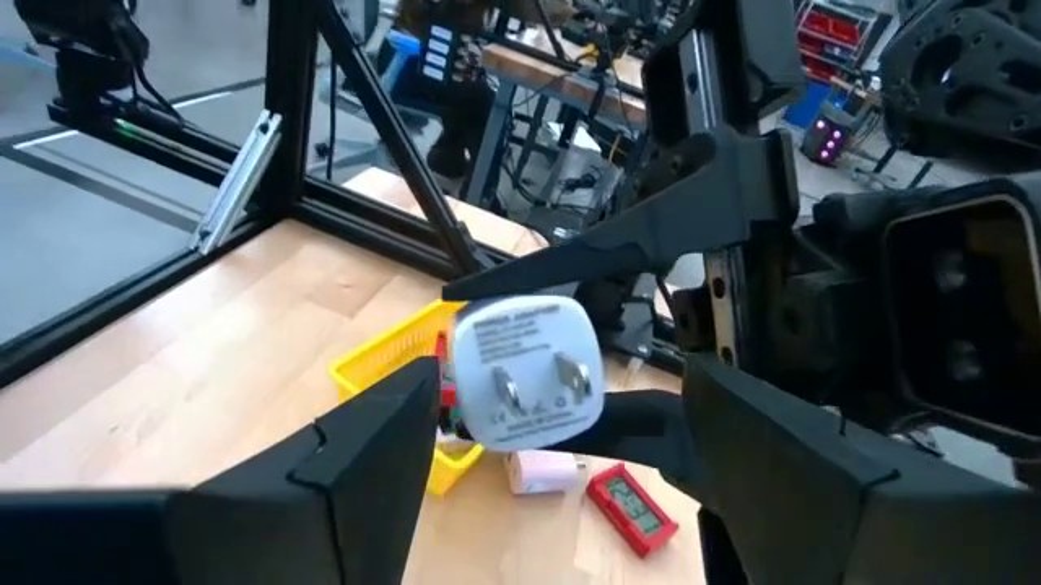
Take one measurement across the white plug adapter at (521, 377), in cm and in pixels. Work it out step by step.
Real size ≈ 3.2 cm
Edge pixels: (520, 296), (523, 449)
Size in the image = √((523 − 520)² + (449 − 296)²) = 153 px
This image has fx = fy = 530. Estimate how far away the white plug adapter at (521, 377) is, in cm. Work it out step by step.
Distance from the camera = focal length × real size / size in the image = 530 × 3.2 / 153 = 11.1 cm
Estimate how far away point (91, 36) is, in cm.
53.8
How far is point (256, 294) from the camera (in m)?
0.462
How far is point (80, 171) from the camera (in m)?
1.915
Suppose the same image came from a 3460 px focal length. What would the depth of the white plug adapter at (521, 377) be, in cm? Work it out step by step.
Distance from the camera = focal length × real size / size in the image = 3460 × 3.2 / 153 = 72.4 cm
